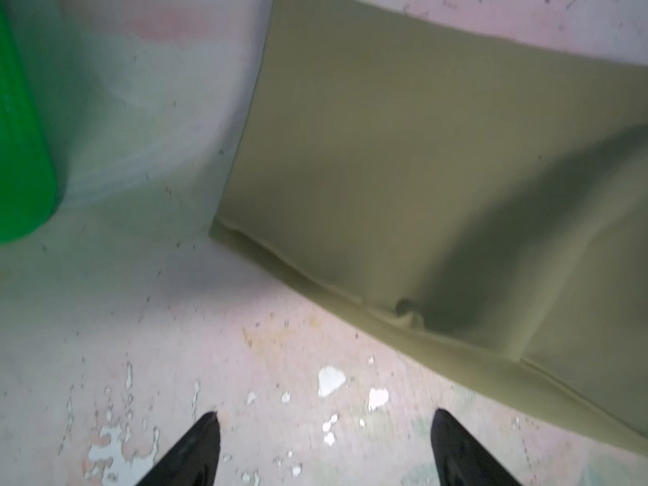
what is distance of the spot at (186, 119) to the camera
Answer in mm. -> 184 millimeters
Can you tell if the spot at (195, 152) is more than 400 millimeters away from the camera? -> no
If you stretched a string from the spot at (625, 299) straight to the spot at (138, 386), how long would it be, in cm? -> 34.0 centimeters
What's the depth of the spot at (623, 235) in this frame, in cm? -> 18.8 centimeters
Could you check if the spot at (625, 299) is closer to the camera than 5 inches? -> no
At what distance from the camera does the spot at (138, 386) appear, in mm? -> 176 millimeters
